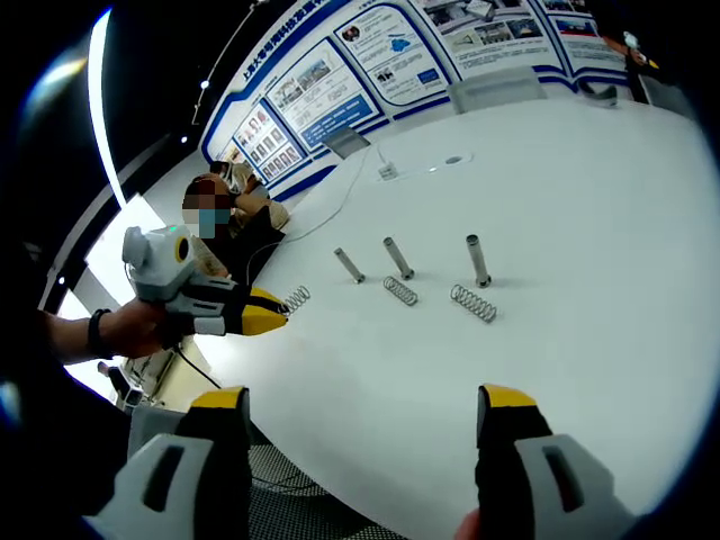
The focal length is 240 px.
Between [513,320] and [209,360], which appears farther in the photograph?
[209,360]

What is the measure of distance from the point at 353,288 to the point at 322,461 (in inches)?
8.82

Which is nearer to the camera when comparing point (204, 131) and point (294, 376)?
point (294, 376)

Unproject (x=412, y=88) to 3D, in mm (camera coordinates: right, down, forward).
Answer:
(423, -1696, 1567)

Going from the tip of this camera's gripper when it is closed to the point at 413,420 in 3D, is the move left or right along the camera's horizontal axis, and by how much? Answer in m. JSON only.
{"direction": "right", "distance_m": 0.035}

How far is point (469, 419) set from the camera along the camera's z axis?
140 millimetres

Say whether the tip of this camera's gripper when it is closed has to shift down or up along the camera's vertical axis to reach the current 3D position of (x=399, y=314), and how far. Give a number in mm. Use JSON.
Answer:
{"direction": "up", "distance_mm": 23}

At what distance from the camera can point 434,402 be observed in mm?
165

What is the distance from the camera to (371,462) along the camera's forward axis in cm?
15.0

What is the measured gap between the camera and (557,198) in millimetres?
223

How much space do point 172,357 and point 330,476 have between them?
15.055 feet

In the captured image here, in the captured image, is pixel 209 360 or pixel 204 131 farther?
pixel 204 131

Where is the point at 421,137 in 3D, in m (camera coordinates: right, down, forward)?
(0.207, -0.518, 0.739)

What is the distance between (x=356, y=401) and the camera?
203mm

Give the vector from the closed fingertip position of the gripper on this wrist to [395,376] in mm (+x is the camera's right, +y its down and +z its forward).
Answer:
(24, 27, 76)

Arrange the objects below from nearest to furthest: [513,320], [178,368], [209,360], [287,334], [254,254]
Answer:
[513,320] < [287,334] < [209,360] < [254,254] < [178,368]

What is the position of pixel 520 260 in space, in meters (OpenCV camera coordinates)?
(0.161, -0.019, 0.207)

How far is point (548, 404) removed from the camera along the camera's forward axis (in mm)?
111

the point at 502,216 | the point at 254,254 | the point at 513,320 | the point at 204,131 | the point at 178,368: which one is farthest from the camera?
the point at 204,131

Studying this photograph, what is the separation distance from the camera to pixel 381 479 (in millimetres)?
135

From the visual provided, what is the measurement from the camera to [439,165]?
47.1cm

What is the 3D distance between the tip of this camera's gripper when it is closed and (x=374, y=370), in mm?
96

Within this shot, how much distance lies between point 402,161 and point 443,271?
49.8cm

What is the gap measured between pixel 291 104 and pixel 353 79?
87.1 centimetres

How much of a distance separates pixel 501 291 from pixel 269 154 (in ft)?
11.83

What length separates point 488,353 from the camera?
16.8 centimetres

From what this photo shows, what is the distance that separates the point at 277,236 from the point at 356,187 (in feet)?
0.94
